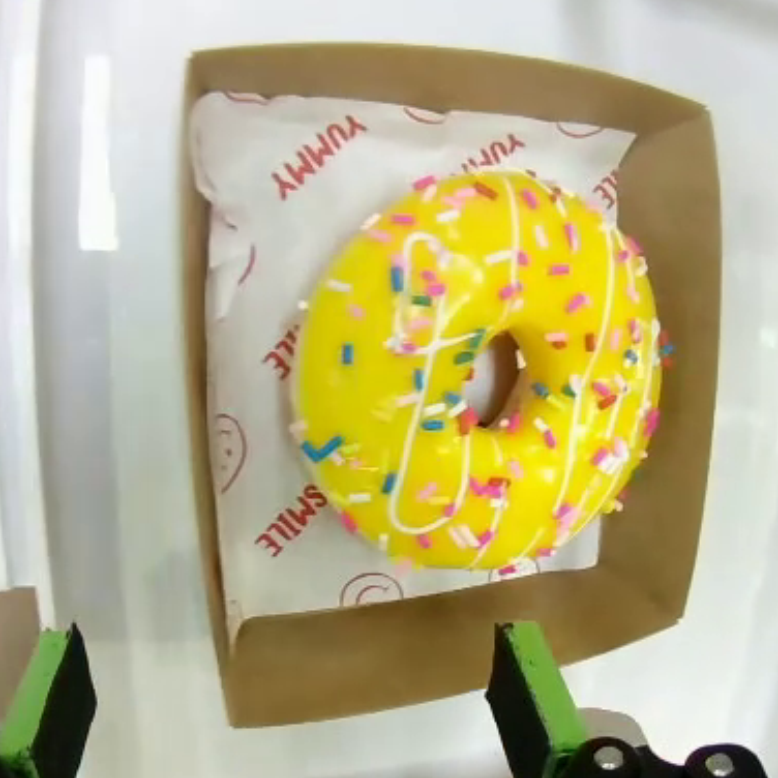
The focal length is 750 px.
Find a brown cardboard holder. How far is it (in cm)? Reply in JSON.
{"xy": [344, 661], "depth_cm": 17.7}
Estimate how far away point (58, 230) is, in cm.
15.1
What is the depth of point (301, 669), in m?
0.17
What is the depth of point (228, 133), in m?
0.15
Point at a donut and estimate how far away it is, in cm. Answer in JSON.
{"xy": [476, 257], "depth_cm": 14.4}
